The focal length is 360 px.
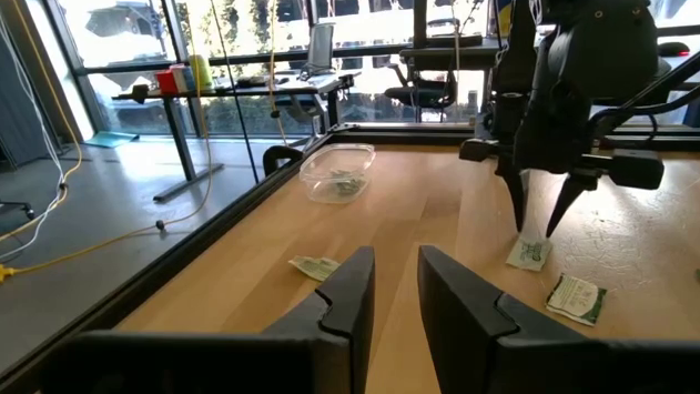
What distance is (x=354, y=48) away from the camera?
9.777ft

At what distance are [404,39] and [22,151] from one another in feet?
11.39

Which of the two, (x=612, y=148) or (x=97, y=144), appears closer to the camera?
(x=612, y=148)

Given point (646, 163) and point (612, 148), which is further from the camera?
point (612, 148)

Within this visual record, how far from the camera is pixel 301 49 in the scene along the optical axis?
3110 millimetres

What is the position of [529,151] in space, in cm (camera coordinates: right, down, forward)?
(16.5, -4.2, 32.6)

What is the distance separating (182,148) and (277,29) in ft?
4.26

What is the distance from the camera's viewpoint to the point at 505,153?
39.0cm

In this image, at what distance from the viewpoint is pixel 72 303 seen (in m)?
1.60

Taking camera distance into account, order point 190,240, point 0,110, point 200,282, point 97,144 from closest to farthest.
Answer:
1. point 200,282
2. point 190,240
3. point 0,110
4. point 97,144

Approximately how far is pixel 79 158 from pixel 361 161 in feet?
13.48

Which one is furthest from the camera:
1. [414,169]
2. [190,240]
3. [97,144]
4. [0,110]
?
[97,144]

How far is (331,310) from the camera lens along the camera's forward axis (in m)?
0.07

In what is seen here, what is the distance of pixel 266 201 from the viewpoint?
0.55 meters

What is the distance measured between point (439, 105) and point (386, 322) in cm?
217.2

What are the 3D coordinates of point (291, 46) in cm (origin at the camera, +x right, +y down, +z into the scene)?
(-51.0, -131.0, 312.2)

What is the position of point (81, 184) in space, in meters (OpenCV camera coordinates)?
(-2.225, -0.101, 2.966)

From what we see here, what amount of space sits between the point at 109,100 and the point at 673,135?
4604mm

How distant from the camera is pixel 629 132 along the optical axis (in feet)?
2.15

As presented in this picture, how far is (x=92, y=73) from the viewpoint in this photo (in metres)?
3.75

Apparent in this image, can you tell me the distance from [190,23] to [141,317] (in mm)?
3536

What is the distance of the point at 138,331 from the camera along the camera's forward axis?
317 mm
